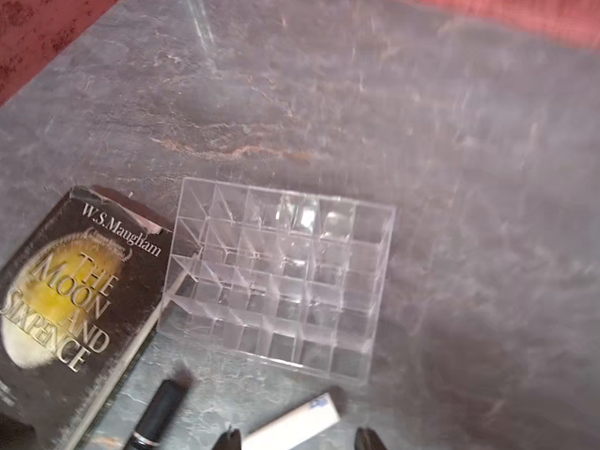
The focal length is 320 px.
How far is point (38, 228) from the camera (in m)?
0.289
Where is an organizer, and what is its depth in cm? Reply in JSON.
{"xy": [278, 263], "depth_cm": 27.1}
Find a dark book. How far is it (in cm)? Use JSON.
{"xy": [45, 341], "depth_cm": 24.7}
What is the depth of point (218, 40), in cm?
39.3
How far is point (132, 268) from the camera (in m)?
0.263
